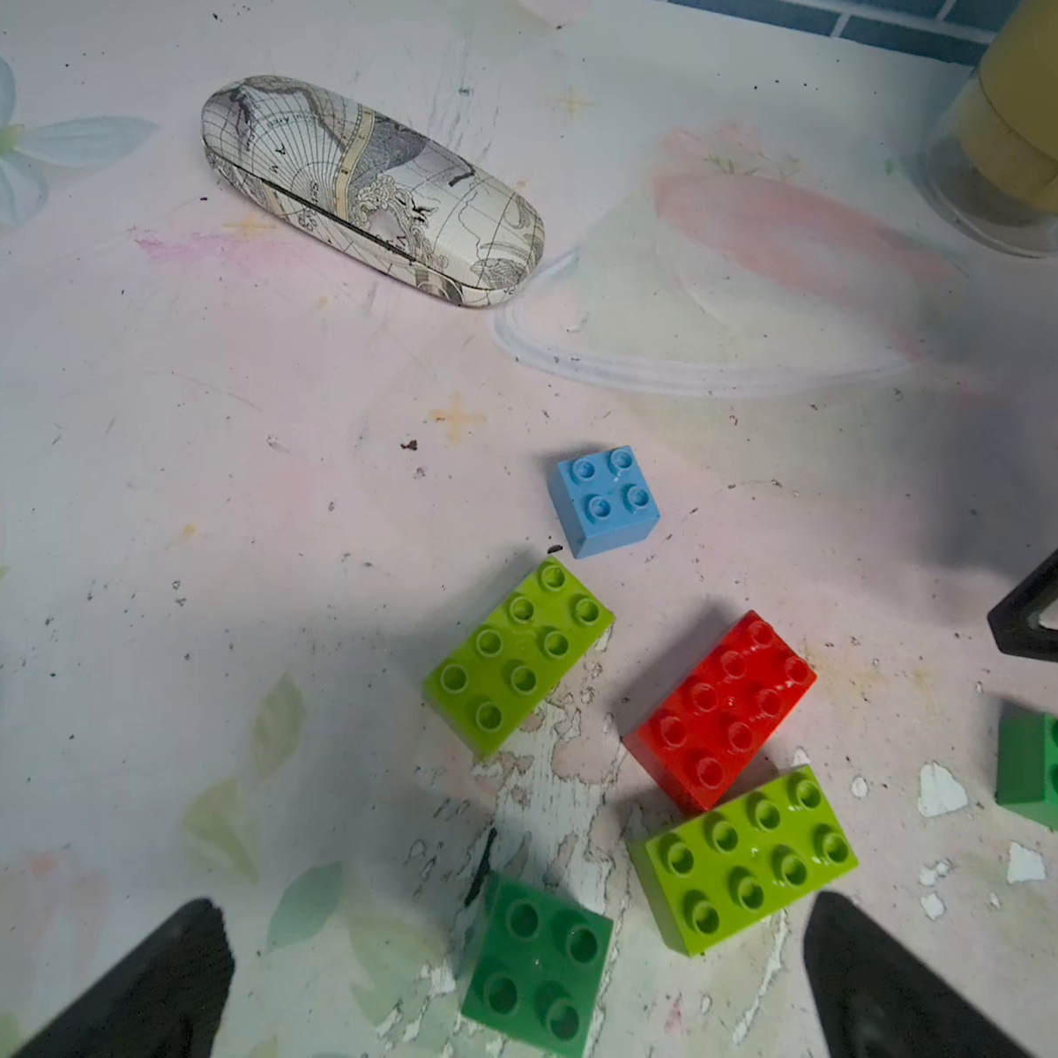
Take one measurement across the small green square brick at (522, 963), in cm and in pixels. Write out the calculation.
Actual span ~ 3.2 cm
Edge pixels: (478, 952), (600, 983)
Span in pixels = sqrt((600 - 478)**2 + (983 - 952)**2) = 126 px
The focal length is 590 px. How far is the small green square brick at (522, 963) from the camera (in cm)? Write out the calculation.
Depth = focal length * actual span / span in pixels = 590 * 3.2 / 126 = 15.0 cm
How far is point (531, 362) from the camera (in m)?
0.27
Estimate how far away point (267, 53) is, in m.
0.34
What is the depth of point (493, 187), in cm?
26.5
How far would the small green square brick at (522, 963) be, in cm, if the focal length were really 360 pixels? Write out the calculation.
Depth = focal length * actual span / span in pixels = 360 * 3.2 / 126 = 9.1 cm
